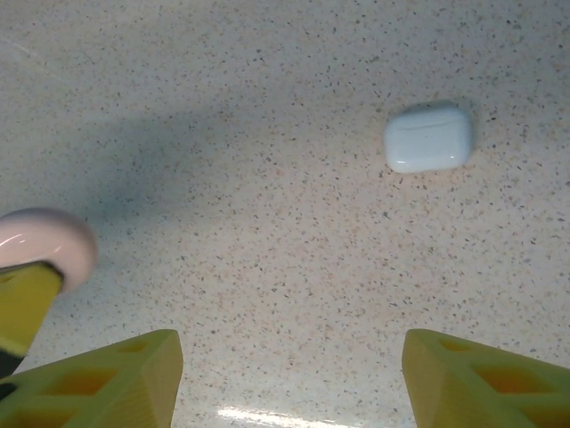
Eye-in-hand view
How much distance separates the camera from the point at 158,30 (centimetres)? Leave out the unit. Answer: 37.1
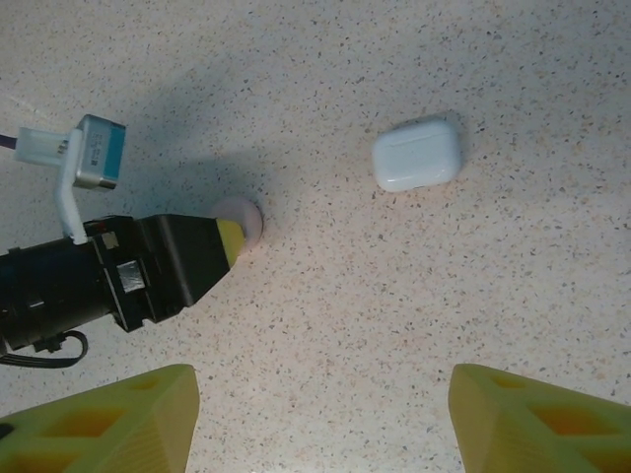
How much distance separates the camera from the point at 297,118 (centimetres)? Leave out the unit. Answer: 32.4
